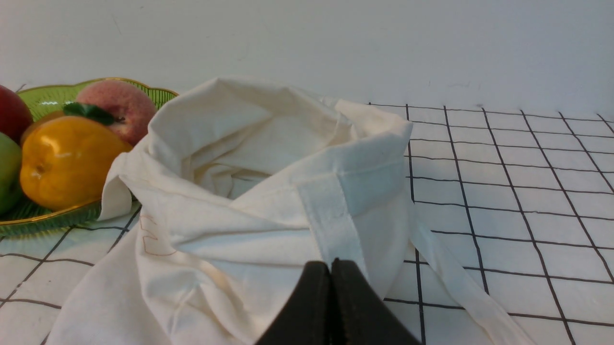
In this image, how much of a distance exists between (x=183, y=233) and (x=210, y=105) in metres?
0.116

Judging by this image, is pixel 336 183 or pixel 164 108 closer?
pixel 336 183

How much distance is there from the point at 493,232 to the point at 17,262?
373 millimetres

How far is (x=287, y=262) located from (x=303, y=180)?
0.160ft

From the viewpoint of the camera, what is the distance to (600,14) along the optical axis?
19.02 inches

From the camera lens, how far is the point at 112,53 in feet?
1.870

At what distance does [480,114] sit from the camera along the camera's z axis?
21.63 inches

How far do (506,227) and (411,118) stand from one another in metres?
0.201

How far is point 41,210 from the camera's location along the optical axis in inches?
13.82

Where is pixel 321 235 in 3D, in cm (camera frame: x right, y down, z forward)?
(0.8, 3.1, 23.2)

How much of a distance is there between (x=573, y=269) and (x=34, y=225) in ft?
1.350

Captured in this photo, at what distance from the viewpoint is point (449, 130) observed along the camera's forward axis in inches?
20.09

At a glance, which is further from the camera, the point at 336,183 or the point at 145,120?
the point at 145,120

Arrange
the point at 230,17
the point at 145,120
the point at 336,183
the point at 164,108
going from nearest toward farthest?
the point at 336,183 < the point at 164,108 < the point at 145,120 < the point at 230,17

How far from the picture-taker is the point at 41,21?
1.795 feet

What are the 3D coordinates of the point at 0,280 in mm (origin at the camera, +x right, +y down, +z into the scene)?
(-213, 72, 303)

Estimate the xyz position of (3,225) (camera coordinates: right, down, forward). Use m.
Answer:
(-0.218, 0.035, 0.313)

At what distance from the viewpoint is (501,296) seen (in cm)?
9.7

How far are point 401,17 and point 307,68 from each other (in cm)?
13.0

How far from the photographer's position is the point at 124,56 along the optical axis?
1.872ft

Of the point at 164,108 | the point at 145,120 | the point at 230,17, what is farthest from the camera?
the point at 230,17

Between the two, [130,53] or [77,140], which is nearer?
[77,140]

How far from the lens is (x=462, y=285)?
0.362 feet
